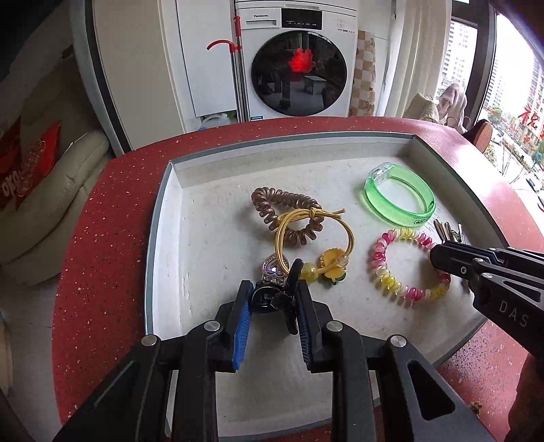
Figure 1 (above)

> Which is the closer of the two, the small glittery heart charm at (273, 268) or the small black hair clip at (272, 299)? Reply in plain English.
Should be the small black hair clip.
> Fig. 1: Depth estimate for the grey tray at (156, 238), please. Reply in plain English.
It's about 0.127 meters away.
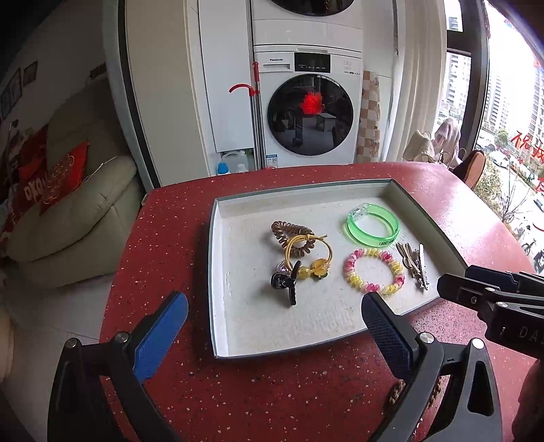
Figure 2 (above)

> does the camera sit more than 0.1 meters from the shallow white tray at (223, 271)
yes
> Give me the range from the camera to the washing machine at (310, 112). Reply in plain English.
The depth is 1.017 meters.
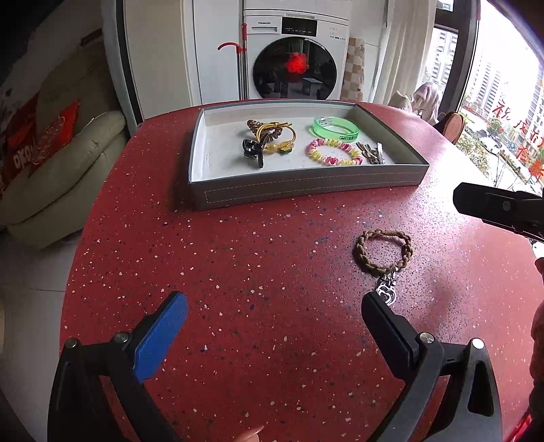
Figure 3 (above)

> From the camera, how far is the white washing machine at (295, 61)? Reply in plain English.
Approximately 0.890 meters.
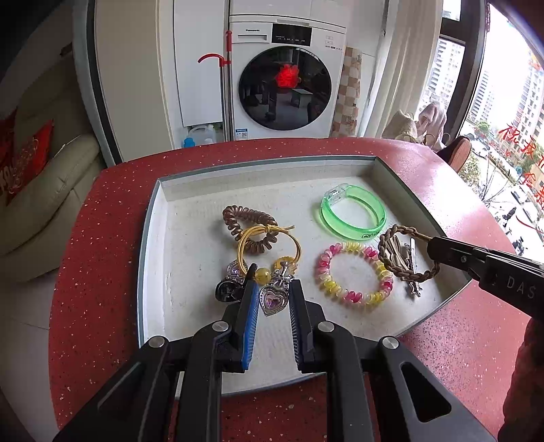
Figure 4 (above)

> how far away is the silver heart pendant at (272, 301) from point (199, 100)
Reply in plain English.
Approximately 1.127 meters.
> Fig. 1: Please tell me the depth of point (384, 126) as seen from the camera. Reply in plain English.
The camera is 0.291 meters from point (384, 126).
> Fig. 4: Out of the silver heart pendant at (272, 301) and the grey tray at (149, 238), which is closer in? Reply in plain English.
I'd say the silver heart pendant.
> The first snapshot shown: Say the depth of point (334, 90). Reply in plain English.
Depth: 0.921 meters.
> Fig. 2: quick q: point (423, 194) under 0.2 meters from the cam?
no
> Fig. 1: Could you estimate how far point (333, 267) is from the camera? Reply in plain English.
About 0.133 meters from the camera.
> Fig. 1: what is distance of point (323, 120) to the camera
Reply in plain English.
Roughly 0.294 meters.
